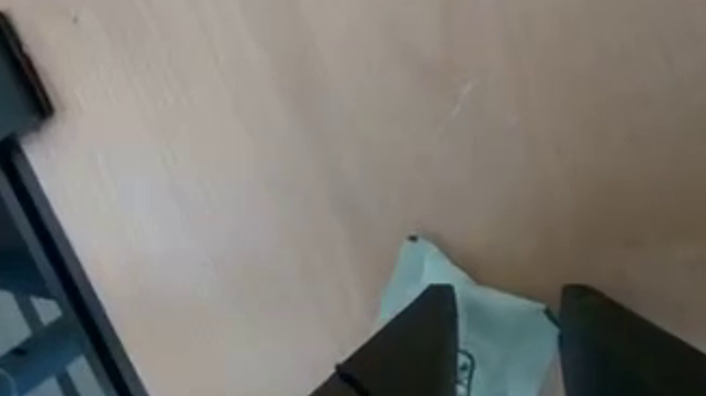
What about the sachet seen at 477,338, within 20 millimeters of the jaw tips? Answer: Yes.
